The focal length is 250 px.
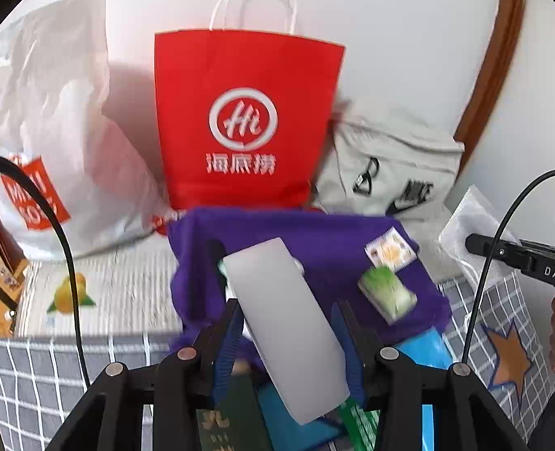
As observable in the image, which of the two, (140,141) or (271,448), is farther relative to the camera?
(140,141)

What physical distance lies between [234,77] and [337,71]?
4.98 inches

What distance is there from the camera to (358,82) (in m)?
0.426

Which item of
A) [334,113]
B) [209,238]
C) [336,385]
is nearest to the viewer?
[336,385]

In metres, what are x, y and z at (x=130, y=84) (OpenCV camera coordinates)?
(-0.244, -0.237, 0.317)

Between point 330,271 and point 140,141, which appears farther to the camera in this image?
point 140,141

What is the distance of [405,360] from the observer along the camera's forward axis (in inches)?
2.54

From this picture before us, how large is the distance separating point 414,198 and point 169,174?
419 millimetres

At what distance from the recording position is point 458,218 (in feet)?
0.627

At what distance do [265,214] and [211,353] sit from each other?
294 millimetres

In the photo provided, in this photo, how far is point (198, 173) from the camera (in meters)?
0.346

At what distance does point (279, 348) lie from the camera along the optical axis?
9.9 centimetres

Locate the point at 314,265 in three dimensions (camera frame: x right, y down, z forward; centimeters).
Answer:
(5.2, 5.6, 34.8)

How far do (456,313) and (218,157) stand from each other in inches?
17.40

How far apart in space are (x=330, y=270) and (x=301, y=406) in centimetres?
26.7

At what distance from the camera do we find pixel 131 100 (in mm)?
337

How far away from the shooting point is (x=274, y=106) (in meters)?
0.291

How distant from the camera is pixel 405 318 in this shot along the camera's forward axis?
294 mm

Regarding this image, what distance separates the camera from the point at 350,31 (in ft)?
1.126

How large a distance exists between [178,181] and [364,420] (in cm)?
39.8

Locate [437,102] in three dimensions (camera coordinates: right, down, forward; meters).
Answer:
(0.400, -0.323, 0.488)

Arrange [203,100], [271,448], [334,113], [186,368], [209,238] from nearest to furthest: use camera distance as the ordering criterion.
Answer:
[186,368], [271,448], [203,100], [209,238], [334,113]

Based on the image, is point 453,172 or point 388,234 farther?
point 453,172
